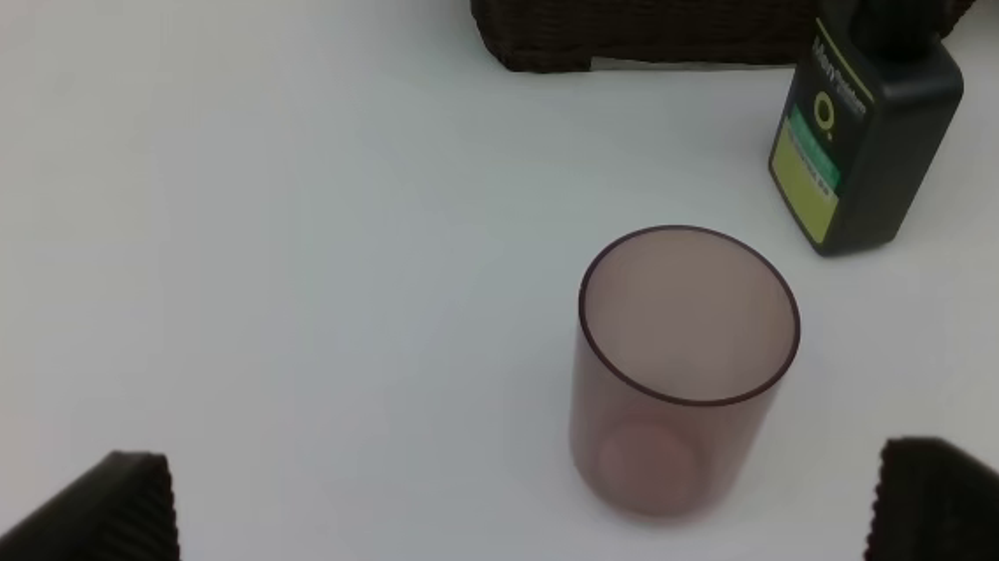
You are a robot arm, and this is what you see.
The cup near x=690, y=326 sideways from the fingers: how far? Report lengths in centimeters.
Right: 6.8 centimeters.
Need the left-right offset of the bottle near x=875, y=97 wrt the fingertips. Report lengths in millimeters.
Right: 137 millimeters.
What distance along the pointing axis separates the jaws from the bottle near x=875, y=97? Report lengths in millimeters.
276 millimeters.
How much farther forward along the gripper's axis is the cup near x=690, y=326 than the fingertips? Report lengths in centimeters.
23.3 centimeters.
